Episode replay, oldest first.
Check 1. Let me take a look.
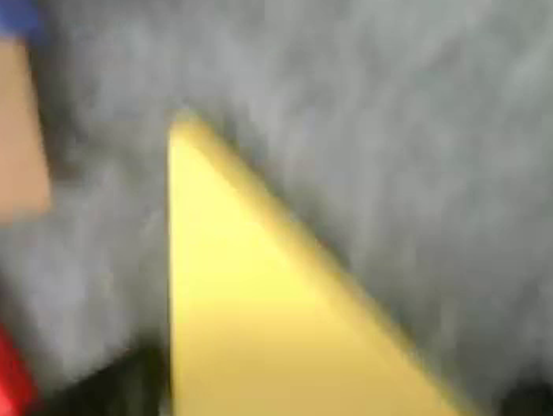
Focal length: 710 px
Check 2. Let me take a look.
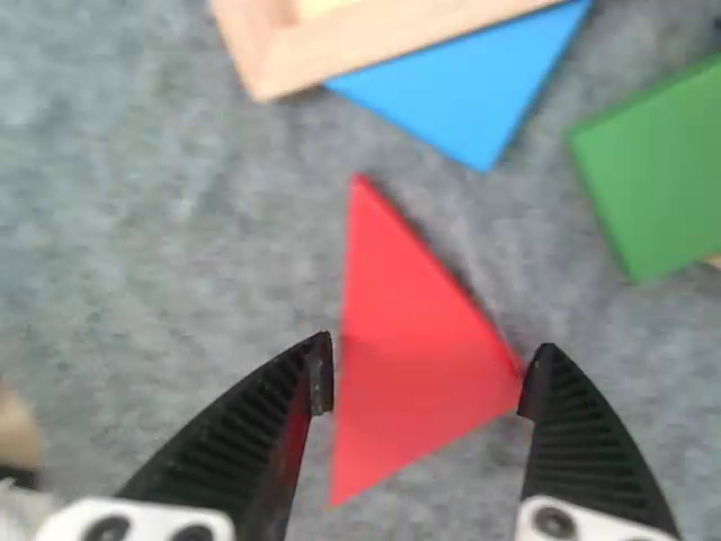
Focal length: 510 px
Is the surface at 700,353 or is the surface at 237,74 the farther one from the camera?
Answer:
surface at 700,353
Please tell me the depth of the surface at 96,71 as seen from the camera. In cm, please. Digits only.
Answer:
10.7
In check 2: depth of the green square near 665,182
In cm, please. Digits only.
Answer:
10.3
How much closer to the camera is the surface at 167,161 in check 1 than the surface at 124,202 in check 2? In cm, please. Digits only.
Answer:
2.2
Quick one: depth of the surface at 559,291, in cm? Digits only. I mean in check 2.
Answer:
12.7
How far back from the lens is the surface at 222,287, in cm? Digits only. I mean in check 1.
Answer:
10.3
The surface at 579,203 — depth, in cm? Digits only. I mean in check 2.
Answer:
11.6
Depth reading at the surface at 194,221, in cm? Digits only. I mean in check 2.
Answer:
12.3
